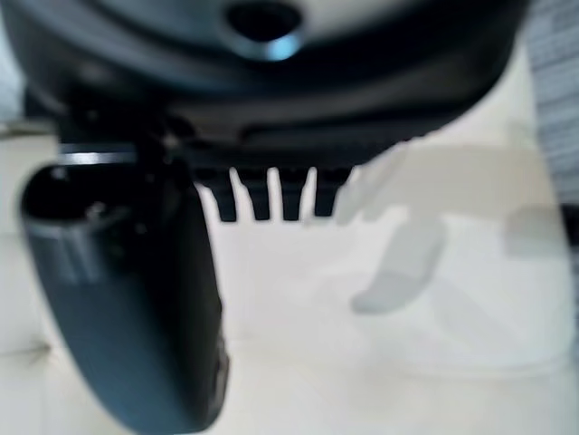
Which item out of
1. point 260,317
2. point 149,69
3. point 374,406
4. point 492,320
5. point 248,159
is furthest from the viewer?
point 260,317

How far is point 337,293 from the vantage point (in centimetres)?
29.3

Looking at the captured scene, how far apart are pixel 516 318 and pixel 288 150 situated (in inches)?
9.73

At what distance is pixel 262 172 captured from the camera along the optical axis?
109 mm

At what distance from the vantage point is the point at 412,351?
24.9 centimetres

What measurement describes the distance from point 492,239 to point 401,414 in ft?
0.586

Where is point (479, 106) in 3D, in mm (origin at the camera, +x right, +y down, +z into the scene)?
(160, -101, 228)

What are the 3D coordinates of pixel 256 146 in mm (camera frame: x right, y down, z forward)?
(-8, -20, 69)

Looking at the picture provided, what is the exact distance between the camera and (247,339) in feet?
1.268

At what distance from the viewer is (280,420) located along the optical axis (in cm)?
34.9

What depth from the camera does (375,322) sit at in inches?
10.59

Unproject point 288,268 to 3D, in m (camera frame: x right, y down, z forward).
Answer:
(-0.001, 0.051, 0.335)

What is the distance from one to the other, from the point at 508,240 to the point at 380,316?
0.125m

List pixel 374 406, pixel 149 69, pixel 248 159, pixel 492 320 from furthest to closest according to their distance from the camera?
pixel 374 406 > pixel 492 320 > pixel 248 159 > pixel 149 69

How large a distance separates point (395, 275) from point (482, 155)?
0.410 feet

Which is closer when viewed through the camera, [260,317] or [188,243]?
[188,243]

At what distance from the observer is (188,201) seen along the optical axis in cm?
7.7

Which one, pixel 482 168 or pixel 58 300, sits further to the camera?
pixel 482 168

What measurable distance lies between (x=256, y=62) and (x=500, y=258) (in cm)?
25.2

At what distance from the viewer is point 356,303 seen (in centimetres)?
28.0

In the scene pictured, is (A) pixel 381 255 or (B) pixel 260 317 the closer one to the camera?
(A) pixel 381 255

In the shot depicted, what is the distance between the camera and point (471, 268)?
226 millimetres

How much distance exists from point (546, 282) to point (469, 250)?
61mm
